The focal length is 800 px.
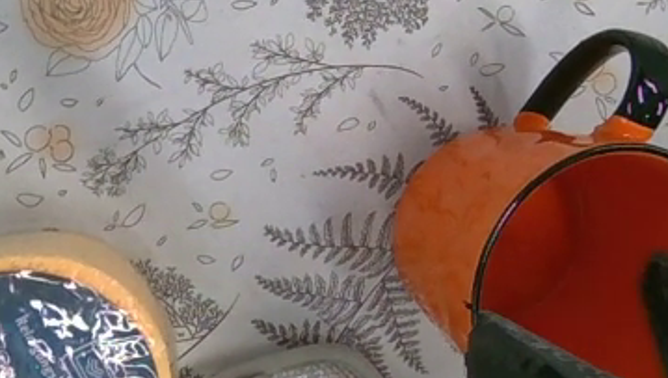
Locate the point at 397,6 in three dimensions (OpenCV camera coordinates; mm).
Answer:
(22, -68, 305)

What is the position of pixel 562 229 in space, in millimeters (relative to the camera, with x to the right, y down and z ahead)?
(86, 16, 315)

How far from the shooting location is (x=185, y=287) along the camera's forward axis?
0.304 meters

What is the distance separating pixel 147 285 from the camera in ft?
0.970

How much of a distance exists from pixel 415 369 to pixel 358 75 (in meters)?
0.123

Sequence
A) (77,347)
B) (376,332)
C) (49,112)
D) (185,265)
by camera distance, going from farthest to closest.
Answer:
(376,332), (185,265), (49,112), (77,347)

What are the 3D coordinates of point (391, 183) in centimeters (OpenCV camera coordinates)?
(2.1, -0.2, 31.7)

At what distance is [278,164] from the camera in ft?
1.001

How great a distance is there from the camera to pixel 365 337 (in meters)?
0.327

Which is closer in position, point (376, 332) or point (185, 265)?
point (185, 265)

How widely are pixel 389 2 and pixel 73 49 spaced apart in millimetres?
117

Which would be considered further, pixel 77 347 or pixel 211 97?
pixel 211 97

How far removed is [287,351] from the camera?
308 millimetres

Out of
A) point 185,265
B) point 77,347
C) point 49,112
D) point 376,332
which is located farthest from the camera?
point 376,332

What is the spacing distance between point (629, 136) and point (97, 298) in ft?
0.573

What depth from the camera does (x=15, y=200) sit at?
283mm

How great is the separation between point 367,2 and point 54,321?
16.0 centimetres

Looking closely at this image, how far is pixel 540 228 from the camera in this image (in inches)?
12.45

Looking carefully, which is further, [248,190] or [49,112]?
[248,190]

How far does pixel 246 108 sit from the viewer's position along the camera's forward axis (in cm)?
29.8

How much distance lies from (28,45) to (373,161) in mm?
135

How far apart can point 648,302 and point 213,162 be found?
6.04 inches

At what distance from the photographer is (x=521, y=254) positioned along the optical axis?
319 millimetres
